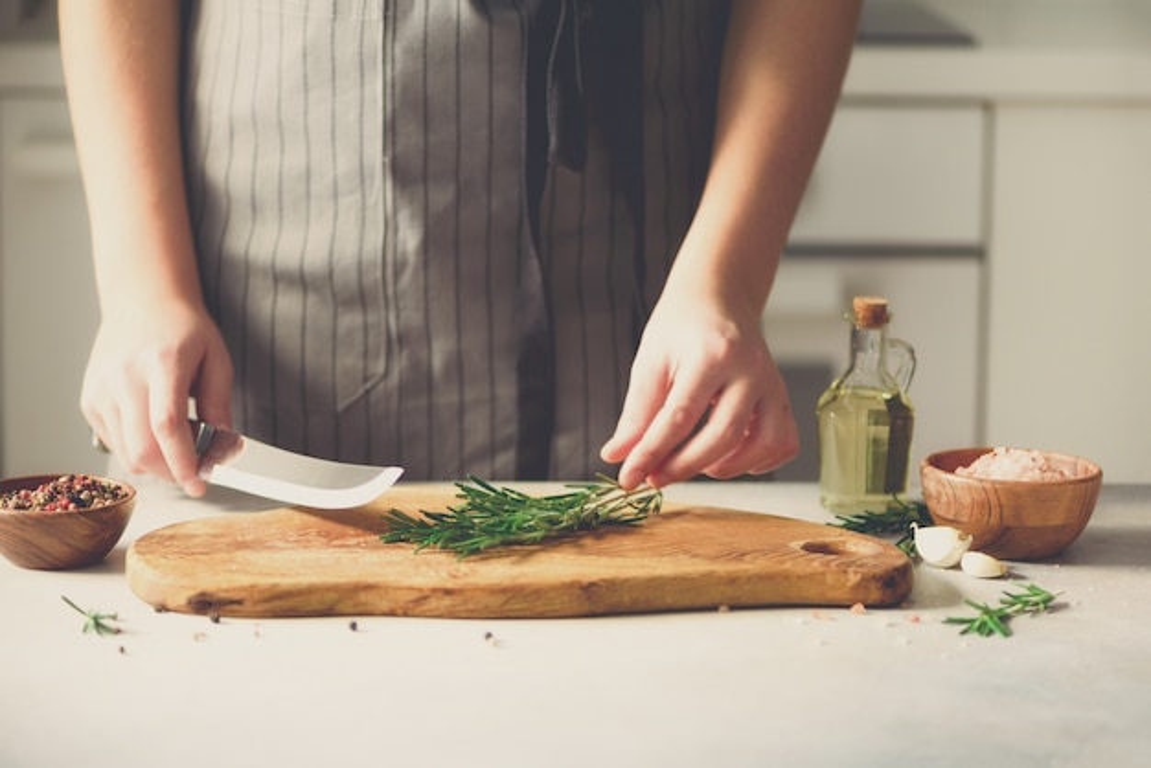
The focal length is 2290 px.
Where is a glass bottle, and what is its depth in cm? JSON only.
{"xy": [866, 417], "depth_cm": 147.3}
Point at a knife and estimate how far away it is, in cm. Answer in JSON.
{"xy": [285, 471], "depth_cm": 141.5}
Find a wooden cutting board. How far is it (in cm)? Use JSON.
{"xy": [508, 576], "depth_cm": 130.0}
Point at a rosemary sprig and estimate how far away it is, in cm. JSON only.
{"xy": [519, 515], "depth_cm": 137.0}
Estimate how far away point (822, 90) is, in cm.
160.6
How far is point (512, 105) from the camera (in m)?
1.620
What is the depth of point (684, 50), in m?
1.670
